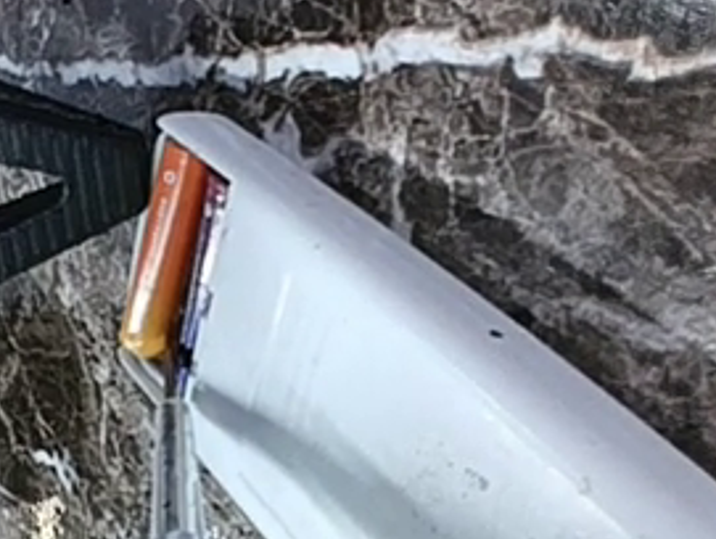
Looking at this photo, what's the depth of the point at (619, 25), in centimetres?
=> approx. 10.6 centimetres
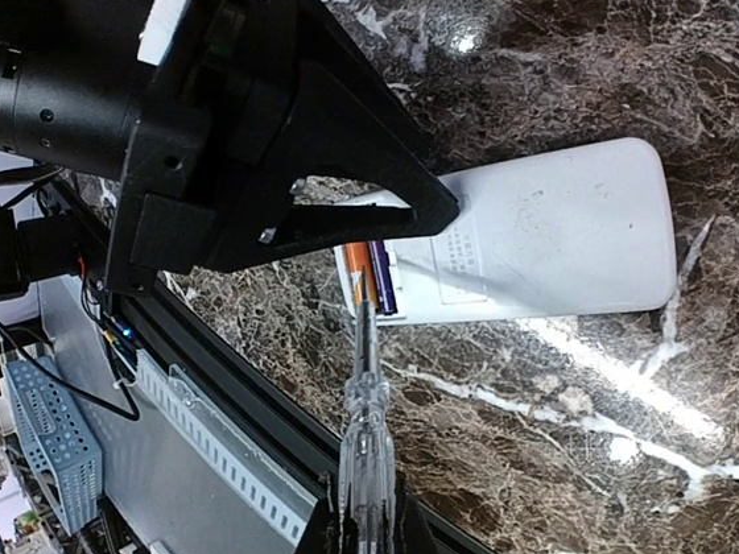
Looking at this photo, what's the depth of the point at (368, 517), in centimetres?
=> approx. 8.4 centimetres
